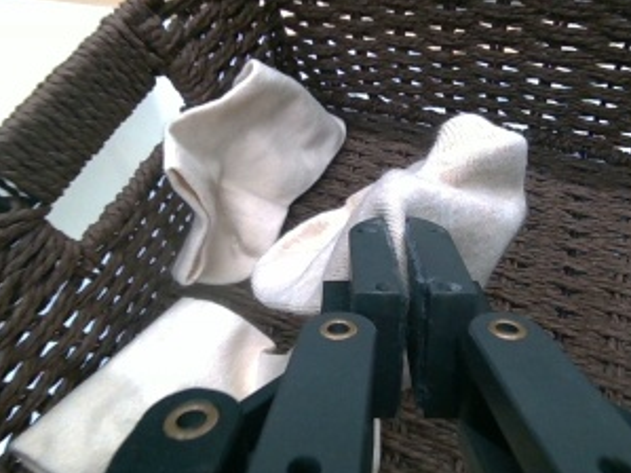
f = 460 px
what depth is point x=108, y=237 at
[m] 0.19 m
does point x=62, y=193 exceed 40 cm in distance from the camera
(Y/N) N
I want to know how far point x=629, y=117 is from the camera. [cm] 21 cm
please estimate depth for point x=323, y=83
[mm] 292 mm
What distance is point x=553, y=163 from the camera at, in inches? 9 in
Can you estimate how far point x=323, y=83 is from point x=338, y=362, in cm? 26 cm
